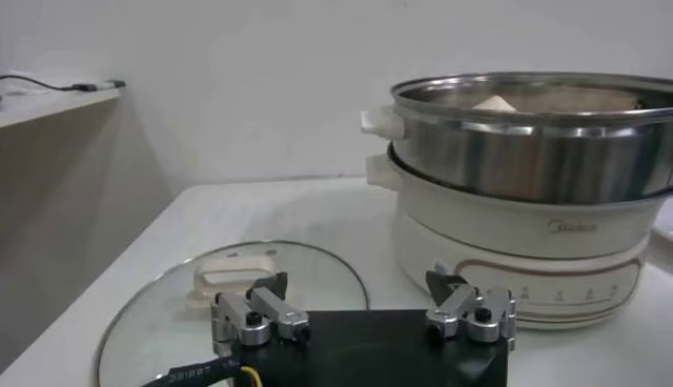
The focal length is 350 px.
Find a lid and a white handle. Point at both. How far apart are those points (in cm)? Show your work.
Lid: pixel (158, 339), depth ~ 35.9 cm
White handle: pixel (382, 122), depth ~ 36.3 cm
Offset across the image ~ 32.7 cm
Depth offset = 36.3 - 35.9 = 0.4 cm
Total distance = sqrt(offset across the image**2 + depth offset**2) = sqrt(32.7**2 + 0.4**2) = 32.7 cm
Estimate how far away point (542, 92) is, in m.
0.467
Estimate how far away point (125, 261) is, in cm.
49.5
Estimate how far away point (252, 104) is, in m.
0.677
